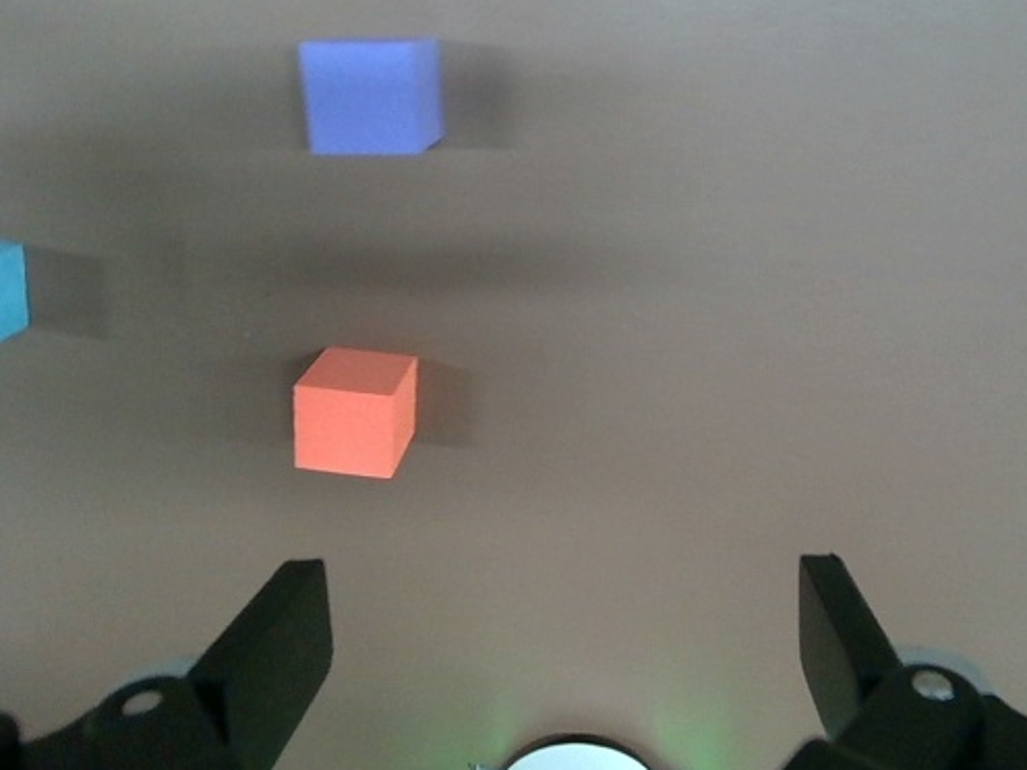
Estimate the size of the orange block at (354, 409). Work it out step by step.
True span ≈ 7.9 cm
Opposite edges: (348, 472), (360, 350)
Span in the image = √((360 − 348)² + (472 − 350)²) = 123 px
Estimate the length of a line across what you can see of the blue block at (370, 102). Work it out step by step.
True span ≈ 6.0 cm
Opposite edges: (370, 40), (370, 154)
Span in the image = 154 − 40 = 114 px
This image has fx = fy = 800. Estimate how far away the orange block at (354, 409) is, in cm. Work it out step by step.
Distance from the camera = focal length × true span / span in the image = 800 × 7.9 / 123 = 51.4 cm
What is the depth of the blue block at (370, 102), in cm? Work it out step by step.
Distance from the camera = focal length × true span / span in the image = 800 × 6.0 / 114 = 42.1 cm
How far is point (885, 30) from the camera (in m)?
0.47
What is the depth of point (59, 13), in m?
0.47
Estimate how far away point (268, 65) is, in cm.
48.1
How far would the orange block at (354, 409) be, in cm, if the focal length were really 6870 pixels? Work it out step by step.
Distance from the camera = focal length × true span / span in the image = 6870 × 7.9 / 123 = 441.2 cm
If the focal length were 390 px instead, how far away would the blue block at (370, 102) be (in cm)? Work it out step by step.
Distance from the camera = focal length × true span / span in the image = 390 × 6.0 / 114 = 20.5 cm
